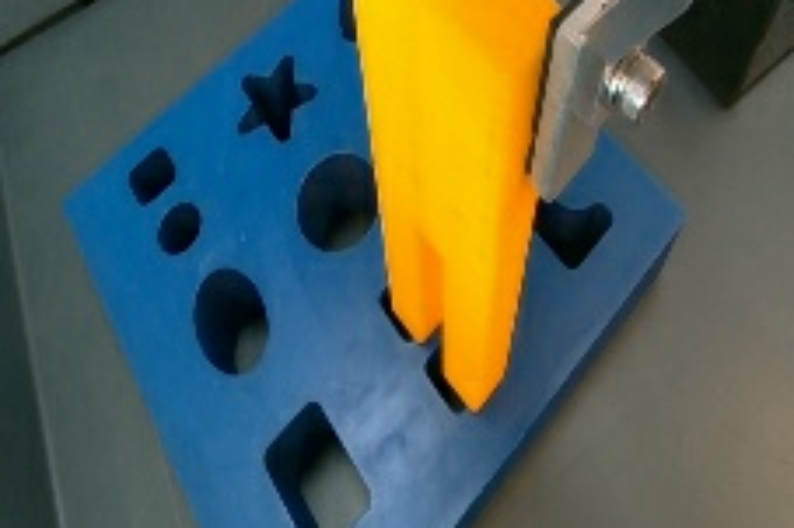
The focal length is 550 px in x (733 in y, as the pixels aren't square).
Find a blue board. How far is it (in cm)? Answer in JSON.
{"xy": [201, 239], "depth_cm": 27.4}
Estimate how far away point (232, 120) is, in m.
0.30
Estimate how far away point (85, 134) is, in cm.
37.2
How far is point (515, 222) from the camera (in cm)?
15.1
